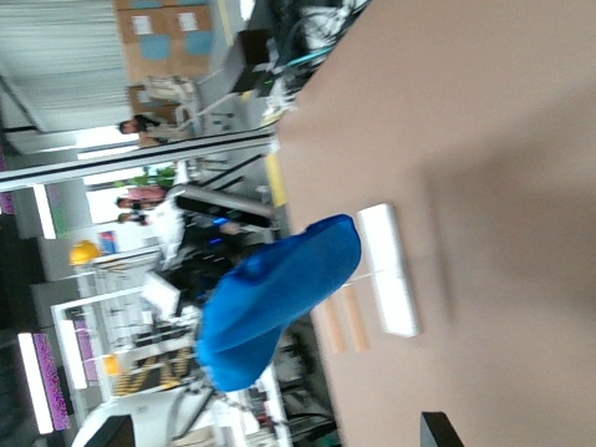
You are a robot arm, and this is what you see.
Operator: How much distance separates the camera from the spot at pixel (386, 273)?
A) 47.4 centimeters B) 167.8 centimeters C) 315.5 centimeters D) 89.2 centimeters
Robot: D
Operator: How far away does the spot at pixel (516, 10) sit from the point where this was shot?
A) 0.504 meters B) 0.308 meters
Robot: A
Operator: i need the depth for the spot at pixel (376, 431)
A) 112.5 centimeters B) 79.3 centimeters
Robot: A
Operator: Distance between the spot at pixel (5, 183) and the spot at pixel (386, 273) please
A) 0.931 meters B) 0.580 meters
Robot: A
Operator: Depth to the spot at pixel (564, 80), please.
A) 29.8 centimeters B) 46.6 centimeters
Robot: B
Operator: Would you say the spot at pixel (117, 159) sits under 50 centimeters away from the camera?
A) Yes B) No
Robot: B
